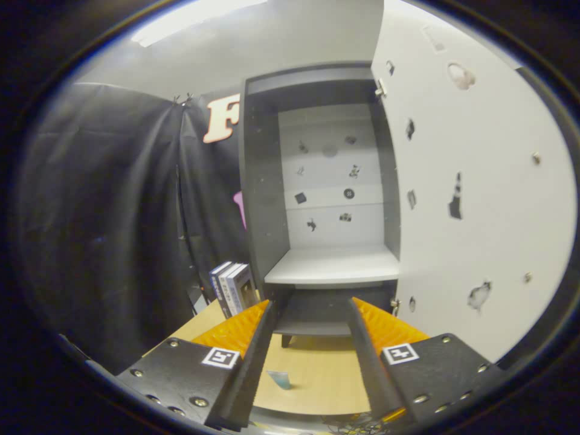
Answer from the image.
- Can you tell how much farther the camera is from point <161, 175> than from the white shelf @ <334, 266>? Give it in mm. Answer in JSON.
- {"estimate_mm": 376}
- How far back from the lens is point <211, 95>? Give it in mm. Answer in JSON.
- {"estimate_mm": 928}
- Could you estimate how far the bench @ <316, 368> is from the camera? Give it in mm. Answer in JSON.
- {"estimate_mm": 408}
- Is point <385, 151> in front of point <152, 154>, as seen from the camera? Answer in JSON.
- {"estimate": true}
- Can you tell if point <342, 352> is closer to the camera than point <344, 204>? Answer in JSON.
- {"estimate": true}
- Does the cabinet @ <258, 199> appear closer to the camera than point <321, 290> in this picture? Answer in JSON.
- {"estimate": true}
